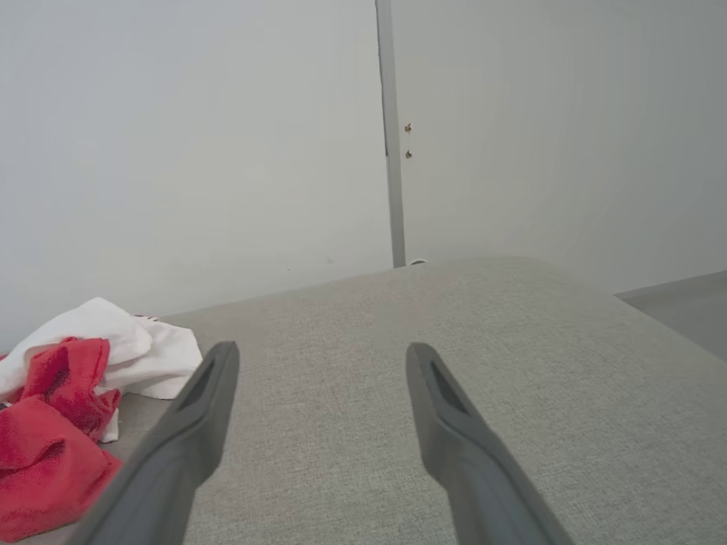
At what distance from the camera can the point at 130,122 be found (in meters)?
0.497

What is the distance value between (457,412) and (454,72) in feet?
2.175

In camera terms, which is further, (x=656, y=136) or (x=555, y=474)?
(x=656, y=136)

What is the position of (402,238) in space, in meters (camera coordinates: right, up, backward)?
(0.064, 0.055, -0.722)

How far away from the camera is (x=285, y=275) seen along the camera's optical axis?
631 mm

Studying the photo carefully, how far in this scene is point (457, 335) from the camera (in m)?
0.349

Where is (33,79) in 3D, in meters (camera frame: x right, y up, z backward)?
(-0.379, 0.223, -0.450)

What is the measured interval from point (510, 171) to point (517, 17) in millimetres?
225

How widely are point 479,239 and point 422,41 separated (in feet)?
1.105

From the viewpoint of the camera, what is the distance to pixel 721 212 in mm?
904

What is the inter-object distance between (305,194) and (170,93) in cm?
21.0

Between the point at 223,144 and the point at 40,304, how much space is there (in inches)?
13.45

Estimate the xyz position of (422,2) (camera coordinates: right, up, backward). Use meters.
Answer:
(0.081, 0.371, -0.599)

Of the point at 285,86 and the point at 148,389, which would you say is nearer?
the point at 148,389

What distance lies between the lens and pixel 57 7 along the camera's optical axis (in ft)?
1.418

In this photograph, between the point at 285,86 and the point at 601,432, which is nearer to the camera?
the point at 601,432

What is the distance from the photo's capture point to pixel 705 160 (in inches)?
33.08

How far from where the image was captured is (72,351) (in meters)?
0.221

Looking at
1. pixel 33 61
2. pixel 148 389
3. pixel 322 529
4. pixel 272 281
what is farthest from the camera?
pixel 272 281

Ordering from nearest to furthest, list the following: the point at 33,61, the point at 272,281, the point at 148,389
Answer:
1. the point at 148,389
2. the point at 33,61
3. the point at 272,281

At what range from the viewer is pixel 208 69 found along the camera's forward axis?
500 mm

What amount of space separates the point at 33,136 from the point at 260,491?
506 millimetres

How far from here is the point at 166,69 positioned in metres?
0.487
